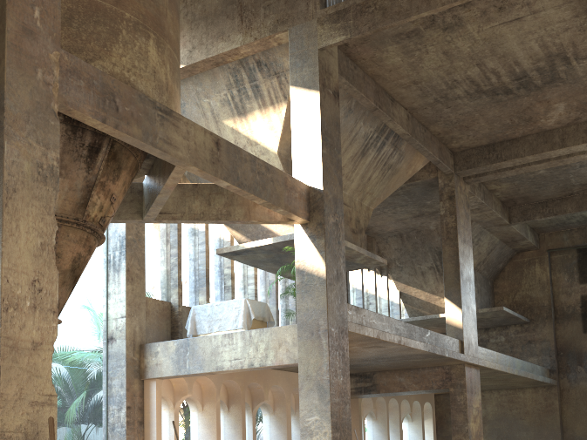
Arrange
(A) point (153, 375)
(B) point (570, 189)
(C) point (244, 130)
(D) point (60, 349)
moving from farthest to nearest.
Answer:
(D) point (60, 349), (B) point (570, 189), (C) point (244, 130), (A) point (153, 375)

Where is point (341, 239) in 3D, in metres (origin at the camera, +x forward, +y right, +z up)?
(13.70, 0.85, -0.35)

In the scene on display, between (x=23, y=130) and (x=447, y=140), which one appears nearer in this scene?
(x=23, y=130)

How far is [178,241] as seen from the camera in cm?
1693

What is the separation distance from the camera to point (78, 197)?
409 inches

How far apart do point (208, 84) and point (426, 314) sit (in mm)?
13896

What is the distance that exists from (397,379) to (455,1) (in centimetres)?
1005

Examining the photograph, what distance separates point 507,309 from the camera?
2489 centimetres

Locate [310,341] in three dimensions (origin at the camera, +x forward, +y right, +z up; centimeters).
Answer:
(1284, 28, -205)

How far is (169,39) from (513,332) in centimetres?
1993

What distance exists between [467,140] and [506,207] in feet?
18.7

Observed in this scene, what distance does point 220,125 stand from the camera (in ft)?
53.9

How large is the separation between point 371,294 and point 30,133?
18773 mm

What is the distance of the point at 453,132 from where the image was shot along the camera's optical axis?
1917 cm

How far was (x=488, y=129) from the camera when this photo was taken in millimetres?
19077

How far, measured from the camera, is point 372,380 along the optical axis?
20.0 meters

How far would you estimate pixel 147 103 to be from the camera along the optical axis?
1029cm

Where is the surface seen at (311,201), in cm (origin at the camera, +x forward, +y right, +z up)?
(1352, 32, 30)

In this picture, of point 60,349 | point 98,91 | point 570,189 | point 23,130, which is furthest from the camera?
point 60,349

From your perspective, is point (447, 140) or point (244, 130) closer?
point (244, 130)

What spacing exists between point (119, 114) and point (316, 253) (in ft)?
15.2

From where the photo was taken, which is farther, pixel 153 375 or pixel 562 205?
pixel 562 205

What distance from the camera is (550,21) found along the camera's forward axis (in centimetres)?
1465
